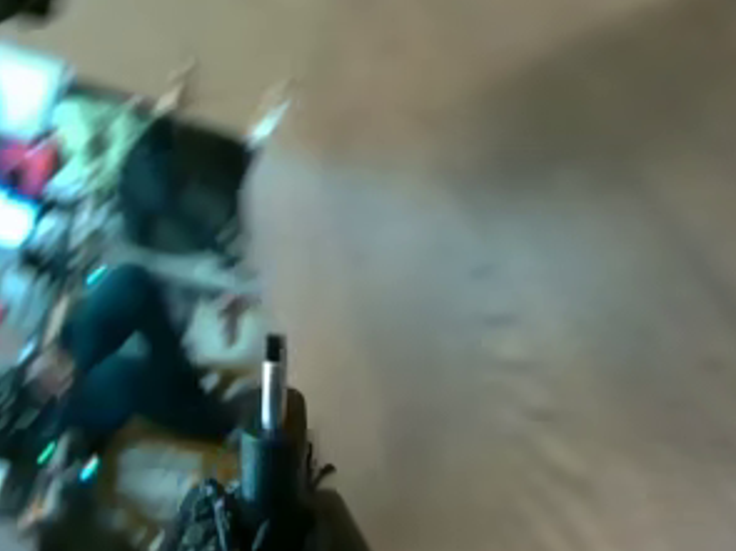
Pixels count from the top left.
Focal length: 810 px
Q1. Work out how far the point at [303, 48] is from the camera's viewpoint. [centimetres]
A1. The estimated depth of the point at [303, 48] from the camera is 81.4 centimetres.

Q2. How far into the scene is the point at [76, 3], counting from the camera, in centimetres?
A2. The depth of the point at [76, 3] is 76.0 centimetres.

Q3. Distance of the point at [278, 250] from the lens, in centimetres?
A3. The z-distance from the camera to the point at [278, 250] is 70.8 centimetres.

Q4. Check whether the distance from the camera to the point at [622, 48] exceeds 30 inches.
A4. no

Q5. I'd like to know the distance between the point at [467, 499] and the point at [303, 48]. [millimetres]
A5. As the crow flies, the point at [467, 499] to the point at [303, 48] is 562 millimetres.

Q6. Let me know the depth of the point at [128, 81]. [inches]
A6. The camera sees the point at [128, 81] at a depth of 32.4 inches.

